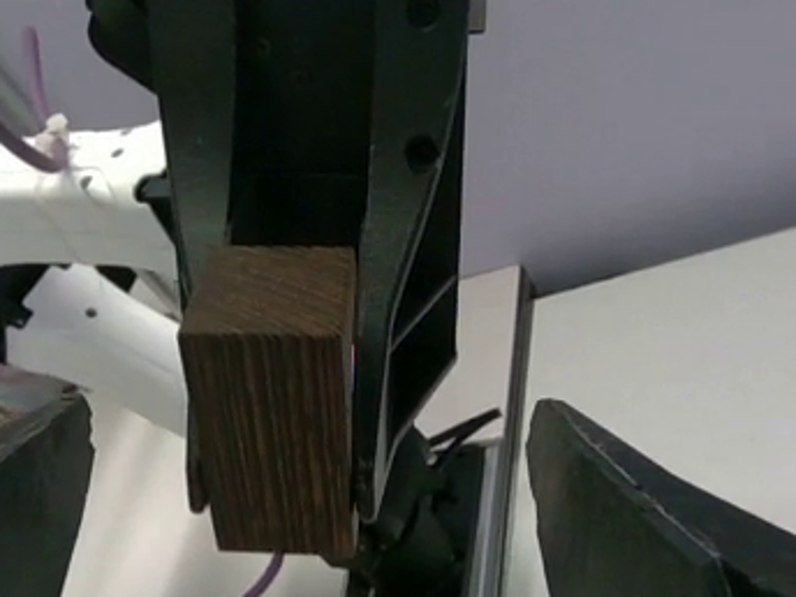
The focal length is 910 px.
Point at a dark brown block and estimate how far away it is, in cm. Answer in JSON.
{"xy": [267, 325], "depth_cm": 16.7}
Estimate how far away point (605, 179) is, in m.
0.73
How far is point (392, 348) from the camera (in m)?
0.23
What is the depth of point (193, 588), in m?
0.75
